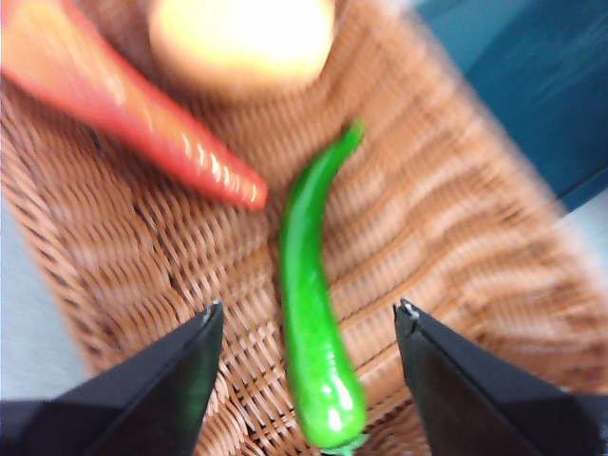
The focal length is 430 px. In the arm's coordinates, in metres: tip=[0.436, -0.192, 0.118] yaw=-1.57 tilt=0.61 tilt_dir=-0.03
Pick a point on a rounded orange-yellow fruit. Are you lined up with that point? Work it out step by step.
Rounded orange-yellow fruit: at (242, 39)
Spot straight below the gripper: (308, 323)
Gap right in the picture ≈ -0.031 m
Gap up in the picture ≈ 0.131 m
Picture right, in the arm's axes = (cos(yaw), sin(yaw)) = (cos(-1.57), sin(-1.57)) = (0.001, -1.000)
Picture up, in the arm's axes = (-sin(yaw), cos(yaw)) = (1.000, 0.001)
Move = gap right × picture right + gap up × picture up = -0.031 × (0.001, -1.000) + 0.131 × (1.000, 0.001) = (0.131, 0.031) m
Target = tip + move = (0.436, -0.192) + (0.131, 0.031) = (0.567, -0.161) m
Distance to move = √(0.131² + 0.031²) = 0.135 m
Lined up (within 0.02 m)? 0.135 ≥ 0.02, so no
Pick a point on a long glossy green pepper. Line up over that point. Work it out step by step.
Long glossy green pepper: at (313, 314)
Spot straight below the gripper: (308, 323)
Gap right in the picture ≈ 0.003 m
Gap up in the picture ≈ 0.004 m
Picture right, in the arm's axes = (cos(yaw), sin(yaw)) = (cos(-1.57), sin(-1.57)) = (0.001, -1.000)
Picture up, in the arm's axes = (-sin(yaw), cos(yaw)) = (1.000, 0.001)
Move = gap right × picture right + gap up × picture up = 0.003 × (0.001, -1.000) + 0.004 × (1.000, 0.001) = (0.004, -0.003) m
Target = tip + move = (0.436, -0.192) + (0.004, -0.003) = (0.440, -0.195) m
Distance to move = √(0.004² + (-0.003)²) = 0.005 m
Lined up already (within 0.02 m)? 0.005 < 0.02, so yes
